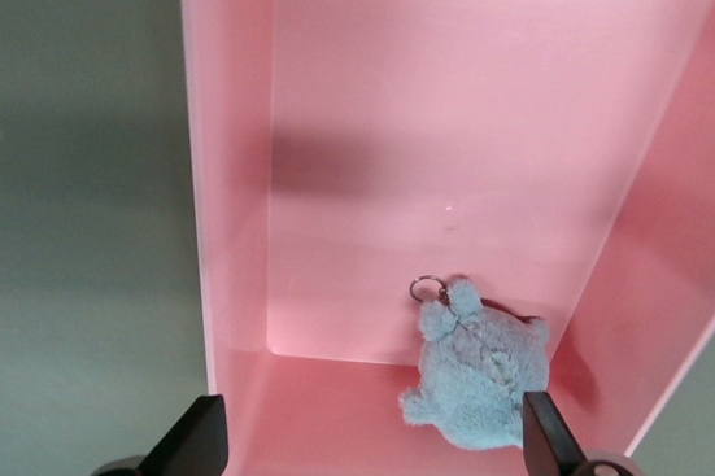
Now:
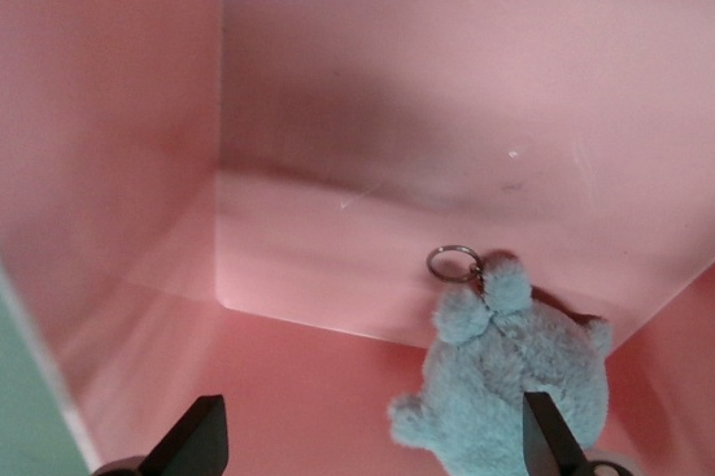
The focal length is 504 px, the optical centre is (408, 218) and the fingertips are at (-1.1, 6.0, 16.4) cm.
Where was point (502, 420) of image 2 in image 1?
[472, 381]
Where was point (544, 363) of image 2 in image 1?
[494, 340]
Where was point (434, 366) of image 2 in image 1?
[424, 360]
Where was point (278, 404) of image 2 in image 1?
[320, 412]
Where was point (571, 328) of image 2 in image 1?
[512, 320]
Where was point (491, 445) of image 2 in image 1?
[468, 401]
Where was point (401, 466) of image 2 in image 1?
[413, 440]
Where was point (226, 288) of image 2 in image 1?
[274, 339]
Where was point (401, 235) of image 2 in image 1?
[387, 275]
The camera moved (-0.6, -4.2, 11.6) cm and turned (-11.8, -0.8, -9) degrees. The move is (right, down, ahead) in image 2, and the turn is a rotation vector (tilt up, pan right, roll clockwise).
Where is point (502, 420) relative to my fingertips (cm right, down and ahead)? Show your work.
Match in image 1: (472, 381)
Lens distortion: small
With the camera's turn undone = (472, 381) rotated by (11.8, 0.8, 9) degrees = (459, 281)
Disparity in y = 281 - 420 = -139 px
Pixels from centre = 281 - 218 = 63 px
Depth = (focal length * move down - pixels from centre * move ahead) / disparity = (504 * (-4.2) - 63 * 11.6) / (-139) = (-2116.8 - 730.8) / (-139) = -2847.6 / (-139) = 20.5 cm
Right of the camera = (x - centre x) * depth / focal length = (502 - 408) * 20.5 / 504 = 3.8 cm
Down from the camera = (y - centre y) * depth / focal length = (420 - 218) * 20.5 / 504 = 8.2 cm
From the fingertips = (right, down, depth) - fingertips = (3.8, 8.2, 20.5) - (-1.1, 6.0, 16.4) = (4.9, 2.2, 4.1) cm
Between the fingers? no
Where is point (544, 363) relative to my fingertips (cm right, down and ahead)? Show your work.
Match in image 1: (494, 340)
Lens distortion: small
With the camera's turn undone = (494, 340) rotated by (11.8, 0.8, 9) degrees = (487, 247)
Disparity in y = 247 - 363 = -116 px
Pixels from centre = 247 - 218 = 29 px
Depth = (focal length * move down - pixels from centre * move ahead) / disparity = (504 * (-4.2) - 29 * 11.6) / (-116) = (-2116.8 - 336.4) / (-116) = -2453.2 / (-116) = 21.1 cm
Right of the camera = (x - centre x) * depth / focal length = (544 - 408) * 21.1 / 504 = 5.7 cm
Down from the camera = (y - centre y) * depth / focal length = (363 - 218) * 21.1 / 504 = 6.1 cm
From the fingertips = (right, down, depth) - fingertips = (5.7, 6.1, 21.1) - (-1.1, 6.0, 16.4) = (6.8, 0.1, 4.7) cm
Between the fingers? no
